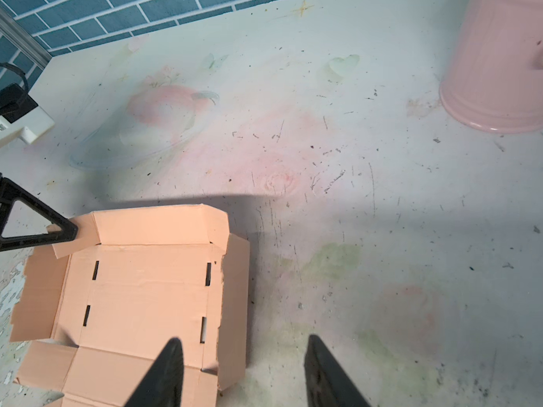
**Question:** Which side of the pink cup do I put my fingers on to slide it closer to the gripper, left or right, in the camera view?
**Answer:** Right

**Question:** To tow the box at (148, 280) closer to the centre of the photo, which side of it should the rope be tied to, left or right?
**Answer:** Right

